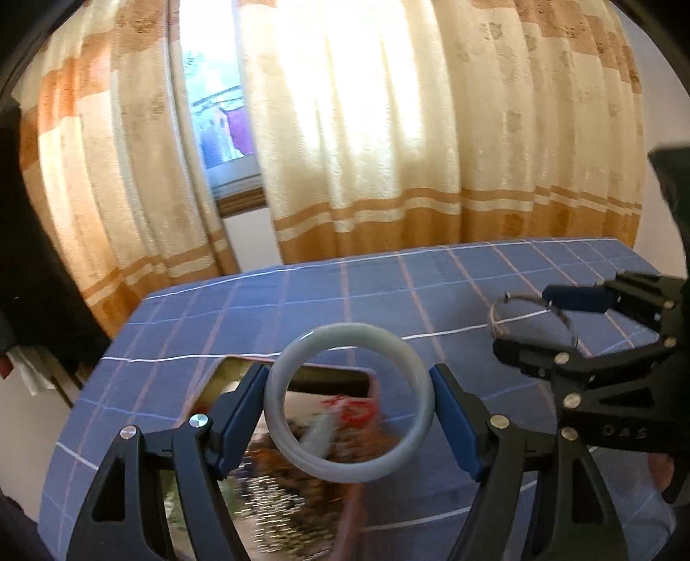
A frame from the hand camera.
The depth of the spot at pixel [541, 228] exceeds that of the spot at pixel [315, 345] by 67.1 centimetres.
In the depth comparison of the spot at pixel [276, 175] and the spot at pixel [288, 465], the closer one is the spot at pixel [288, 465].
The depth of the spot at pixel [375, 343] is 11.9 centimetres.
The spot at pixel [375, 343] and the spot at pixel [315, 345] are 2.7 centimetres apart.
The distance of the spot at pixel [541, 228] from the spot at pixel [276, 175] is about 93.9 centimetres.
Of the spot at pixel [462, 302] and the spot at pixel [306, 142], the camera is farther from the spot at pixel [306, 142].
